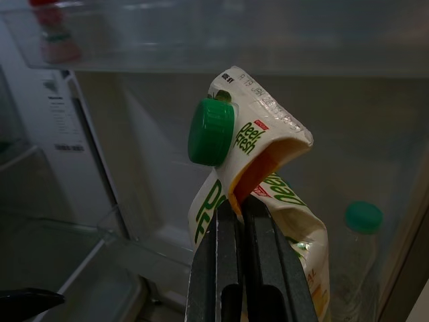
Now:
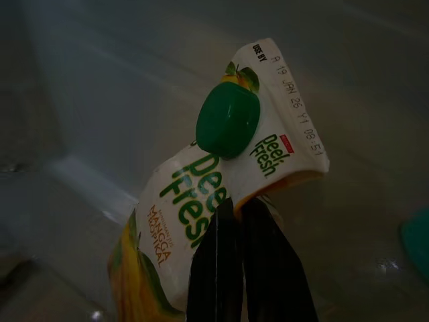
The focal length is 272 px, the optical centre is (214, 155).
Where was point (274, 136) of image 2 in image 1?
moved
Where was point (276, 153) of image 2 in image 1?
moved
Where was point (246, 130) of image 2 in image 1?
moved
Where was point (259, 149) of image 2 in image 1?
moved
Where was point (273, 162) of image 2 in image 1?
moved
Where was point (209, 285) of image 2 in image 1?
on the gripper
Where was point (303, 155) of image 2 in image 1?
moved
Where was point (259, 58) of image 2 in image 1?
moved
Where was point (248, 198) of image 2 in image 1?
on the gripper
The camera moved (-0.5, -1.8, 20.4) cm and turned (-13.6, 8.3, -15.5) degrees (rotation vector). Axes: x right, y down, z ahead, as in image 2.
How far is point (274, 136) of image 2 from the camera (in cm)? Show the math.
Same point in image 1: it moved, so can't triangulate
Estimated depth ≈ 8.4 cm
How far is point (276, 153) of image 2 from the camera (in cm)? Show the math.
Same point in image 1: it moved, so can't triangulate
Estimated depth ≈ 8.2 cm
